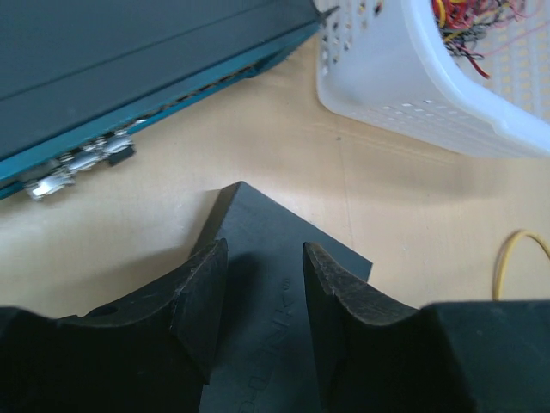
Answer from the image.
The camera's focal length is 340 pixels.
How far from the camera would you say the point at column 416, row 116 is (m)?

0.194

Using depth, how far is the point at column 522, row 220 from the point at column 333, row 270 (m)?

0.370

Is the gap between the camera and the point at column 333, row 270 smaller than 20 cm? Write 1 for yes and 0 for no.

1

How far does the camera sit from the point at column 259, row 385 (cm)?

15.6

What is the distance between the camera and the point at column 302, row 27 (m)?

0.168

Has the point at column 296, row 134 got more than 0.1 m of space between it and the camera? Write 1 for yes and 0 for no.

1

